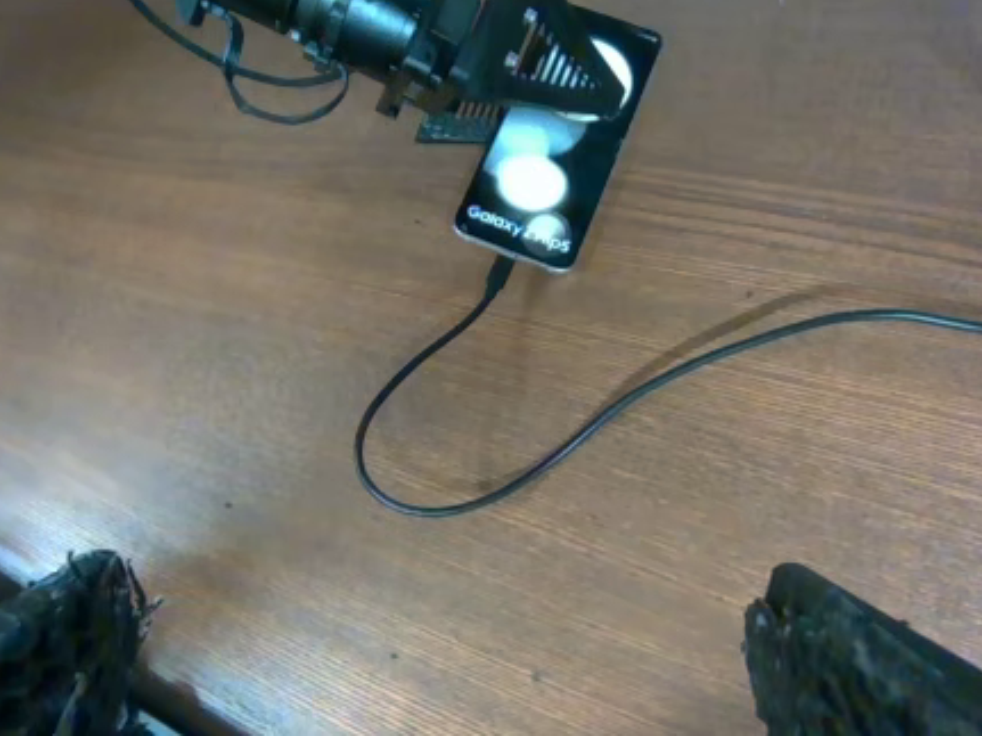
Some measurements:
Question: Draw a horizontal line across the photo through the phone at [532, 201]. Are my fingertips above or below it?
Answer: below

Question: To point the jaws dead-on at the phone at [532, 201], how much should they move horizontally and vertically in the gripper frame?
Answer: right by 0.044m, down by 0.043m

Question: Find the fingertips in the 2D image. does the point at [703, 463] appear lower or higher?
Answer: higher

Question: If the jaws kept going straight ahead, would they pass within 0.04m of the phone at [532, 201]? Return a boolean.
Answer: false

